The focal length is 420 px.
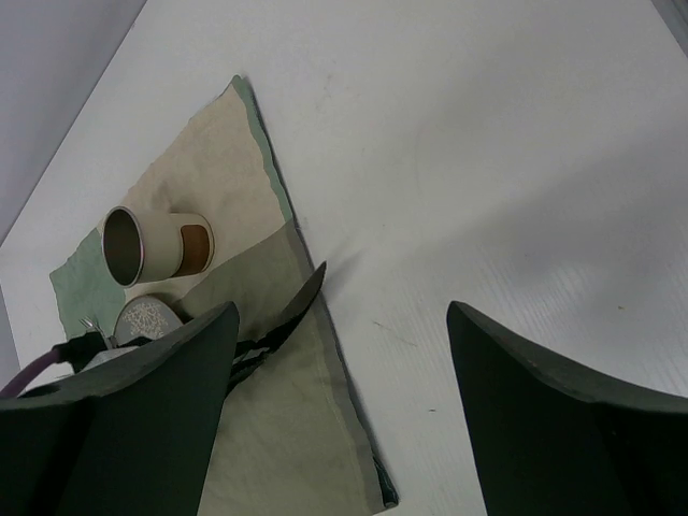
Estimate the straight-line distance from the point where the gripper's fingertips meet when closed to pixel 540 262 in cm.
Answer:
16.5

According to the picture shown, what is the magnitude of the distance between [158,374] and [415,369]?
0.252 meters

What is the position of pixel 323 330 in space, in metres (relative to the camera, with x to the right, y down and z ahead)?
(-0.019, 0.057, 0.359)

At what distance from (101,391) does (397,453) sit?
0.983 ft

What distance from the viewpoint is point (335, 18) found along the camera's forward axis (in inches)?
13.11

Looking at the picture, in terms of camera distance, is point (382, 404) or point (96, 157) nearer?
point (382, 404)

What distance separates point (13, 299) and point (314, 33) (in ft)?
2.833

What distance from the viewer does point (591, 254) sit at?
24.1cm

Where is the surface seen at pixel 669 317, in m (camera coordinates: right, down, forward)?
(0.174, 0.029, 0.222)

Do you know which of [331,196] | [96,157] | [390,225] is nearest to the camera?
[390,225]

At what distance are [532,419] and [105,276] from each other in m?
0.623

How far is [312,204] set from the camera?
361 millimetres

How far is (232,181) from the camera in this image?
1.324 ft

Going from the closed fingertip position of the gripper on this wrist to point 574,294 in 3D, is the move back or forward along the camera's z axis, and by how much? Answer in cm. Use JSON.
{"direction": "forward", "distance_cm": 9.9}

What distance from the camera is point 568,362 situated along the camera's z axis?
9.0 cm

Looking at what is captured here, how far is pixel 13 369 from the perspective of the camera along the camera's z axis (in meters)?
0.890

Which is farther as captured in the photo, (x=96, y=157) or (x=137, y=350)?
(x=96, y=157)

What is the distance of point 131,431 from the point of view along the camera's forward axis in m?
0.076

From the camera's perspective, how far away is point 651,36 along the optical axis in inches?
8.58

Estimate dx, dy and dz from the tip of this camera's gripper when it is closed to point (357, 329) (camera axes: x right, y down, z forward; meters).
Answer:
(0.012, 0.036, 0.194)

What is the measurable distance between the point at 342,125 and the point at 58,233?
0.588 meters

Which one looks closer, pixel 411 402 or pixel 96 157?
pixel 411 402

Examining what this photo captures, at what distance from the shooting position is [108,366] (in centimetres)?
8.7

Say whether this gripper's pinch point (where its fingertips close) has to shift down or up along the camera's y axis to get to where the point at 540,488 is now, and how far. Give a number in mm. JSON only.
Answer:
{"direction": "down", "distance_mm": 26}

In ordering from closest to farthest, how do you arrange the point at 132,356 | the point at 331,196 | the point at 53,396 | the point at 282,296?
1. the point at 53,396
2. the point at 132,356
3. the point at 331,196
4. the point at 282,296

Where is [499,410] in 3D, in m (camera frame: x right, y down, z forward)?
(0.037, 0.035, 0.101)

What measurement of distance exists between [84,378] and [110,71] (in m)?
0.598
